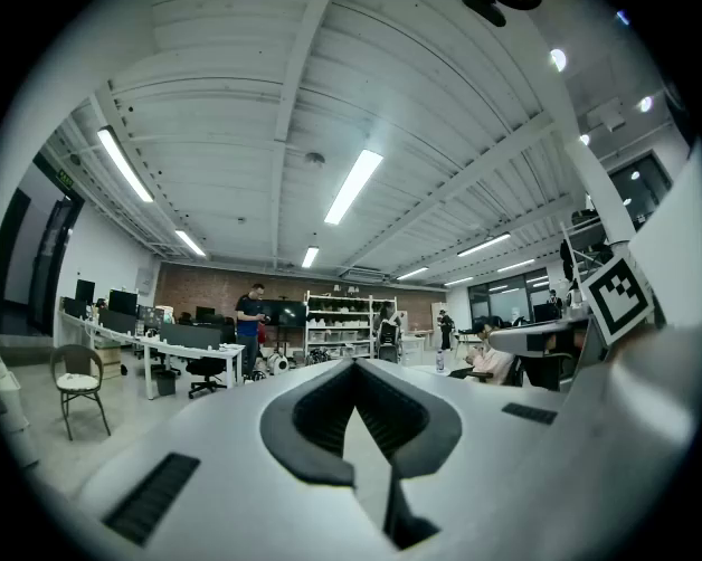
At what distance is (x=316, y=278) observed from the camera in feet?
15.928

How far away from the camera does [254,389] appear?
0.064 meters

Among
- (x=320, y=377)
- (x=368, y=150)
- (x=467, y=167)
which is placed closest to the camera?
(x=320, y=377)

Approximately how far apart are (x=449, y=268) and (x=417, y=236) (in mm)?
2217

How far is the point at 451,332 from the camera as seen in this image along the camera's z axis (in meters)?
5.083

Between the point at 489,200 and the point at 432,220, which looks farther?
the point at 432,220

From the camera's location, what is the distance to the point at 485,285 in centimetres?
435.3

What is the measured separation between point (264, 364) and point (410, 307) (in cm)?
427.0

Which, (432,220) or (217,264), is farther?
(217,264)

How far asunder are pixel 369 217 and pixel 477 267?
12.122 ft

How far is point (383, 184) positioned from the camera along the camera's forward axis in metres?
1.896

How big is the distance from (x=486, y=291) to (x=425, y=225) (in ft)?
11.380

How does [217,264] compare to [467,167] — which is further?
[217,264]

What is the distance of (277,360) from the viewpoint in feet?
9.521

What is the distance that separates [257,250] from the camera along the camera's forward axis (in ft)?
12.135

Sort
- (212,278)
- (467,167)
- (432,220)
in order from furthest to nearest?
1. (212,278)
2. (432,220)
3. (467,167)

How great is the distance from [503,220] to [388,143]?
2.668 m

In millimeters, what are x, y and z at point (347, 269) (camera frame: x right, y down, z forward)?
(-109, -296, 4667)

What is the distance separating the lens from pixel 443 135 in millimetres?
1175

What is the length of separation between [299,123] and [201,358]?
9.193 ft

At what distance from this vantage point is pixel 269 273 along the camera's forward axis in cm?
429.6

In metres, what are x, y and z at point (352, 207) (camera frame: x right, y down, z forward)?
(0.025, -1.072, 2.342)

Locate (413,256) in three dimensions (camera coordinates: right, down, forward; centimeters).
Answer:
(156.5, -60.5, 408.8)
